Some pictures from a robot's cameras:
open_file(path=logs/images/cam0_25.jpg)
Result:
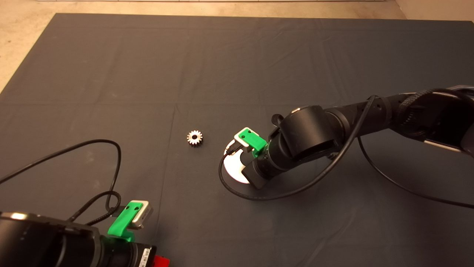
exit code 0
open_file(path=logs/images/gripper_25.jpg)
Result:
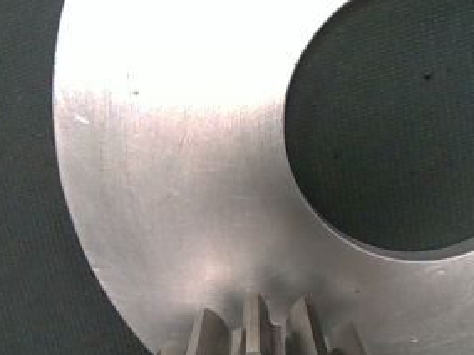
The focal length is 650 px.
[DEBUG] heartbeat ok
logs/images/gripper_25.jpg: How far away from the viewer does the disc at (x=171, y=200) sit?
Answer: 12.2 centimetres
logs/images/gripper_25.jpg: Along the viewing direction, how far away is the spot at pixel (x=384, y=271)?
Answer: 12.2 centimetres
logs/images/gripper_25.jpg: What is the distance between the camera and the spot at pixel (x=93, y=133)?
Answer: 12.1 centimetres
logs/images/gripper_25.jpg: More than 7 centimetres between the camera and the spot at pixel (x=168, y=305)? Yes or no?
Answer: yes
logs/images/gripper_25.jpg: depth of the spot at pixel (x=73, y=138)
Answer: 12.2 centimetres
